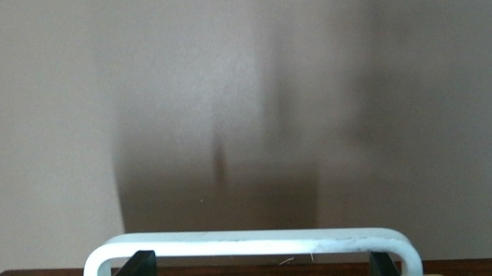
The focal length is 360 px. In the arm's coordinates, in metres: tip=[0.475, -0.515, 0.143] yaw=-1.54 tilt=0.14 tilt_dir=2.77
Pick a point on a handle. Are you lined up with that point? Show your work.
Handle: at (256, 245)
Spot straight below the gripper: (266, 247)
Gap right in the image ≈ -0.006 m
Gap up in the image ≈ 0.001 m
Image right, in the arm's axes = (cos(yaw), sin(yaw)) = (cos(-1.54), sin(-1.54)) = (0.031, -1.000)
Image up, in the arm's axes = (-sin(yaw), cos(yaw)) = (1.000, 0.031)
Move = gap right · image right + gap up · image up = -0.006 · (0.031, -1.000) + 0.001 · (1.000, 0.031) = (0.001, 0.006) m
Goal = tip + move = (0.475, -0.515) + (0.001, 0.006) = (0.476, -0.509) m
Distance to move = √(0.001² + 0.006²) = 0.006 m
Lined up (within 0.02 m)? 0.006 < 0.02, so yes
